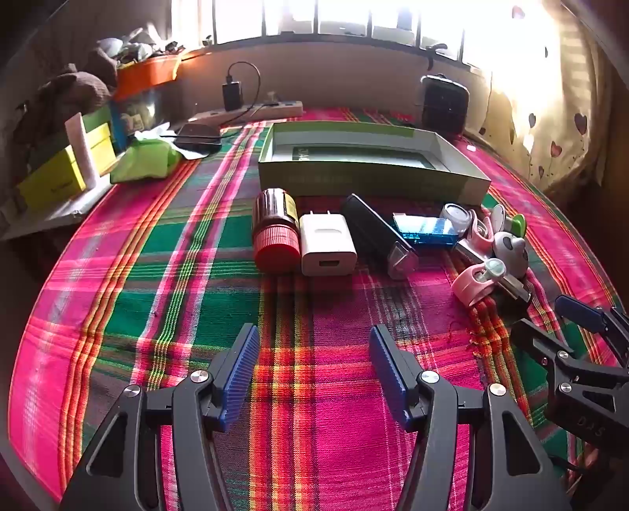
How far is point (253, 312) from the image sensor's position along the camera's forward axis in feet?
0.44

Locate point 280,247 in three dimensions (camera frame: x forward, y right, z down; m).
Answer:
(0.133, -0.018, -0.011)

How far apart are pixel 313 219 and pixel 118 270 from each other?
16.4 centimetres

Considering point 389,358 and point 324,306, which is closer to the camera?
point 389,358

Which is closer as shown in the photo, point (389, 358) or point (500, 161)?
point (389, 358)

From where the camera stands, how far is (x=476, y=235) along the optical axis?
0.16 m

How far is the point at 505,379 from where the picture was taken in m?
0.10

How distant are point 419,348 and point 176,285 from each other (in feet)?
0.51

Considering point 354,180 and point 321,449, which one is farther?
point 354,180

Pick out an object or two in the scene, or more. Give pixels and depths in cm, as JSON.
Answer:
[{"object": "open green cardboard box", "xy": [374, 177], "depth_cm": 19.7}, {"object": "pink-and-green plaid cloth", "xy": [118, 256], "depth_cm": 16.3}, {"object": "red-capped brown bottle", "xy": [275, 232], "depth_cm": 13.6}, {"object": "white plastic charger block", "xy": [327, 244], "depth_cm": 14.2}]

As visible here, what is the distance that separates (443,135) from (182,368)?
0.55 meters

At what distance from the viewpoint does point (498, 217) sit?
17.0 centimetres

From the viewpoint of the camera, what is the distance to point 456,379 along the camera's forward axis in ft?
0.34

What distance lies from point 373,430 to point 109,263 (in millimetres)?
230

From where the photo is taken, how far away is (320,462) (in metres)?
0.08

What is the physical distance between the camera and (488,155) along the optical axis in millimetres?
383

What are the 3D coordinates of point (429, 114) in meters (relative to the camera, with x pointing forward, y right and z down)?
(0.376, 0.232, -0.306)

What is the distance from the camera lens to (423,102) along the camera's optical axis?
36.4 cm
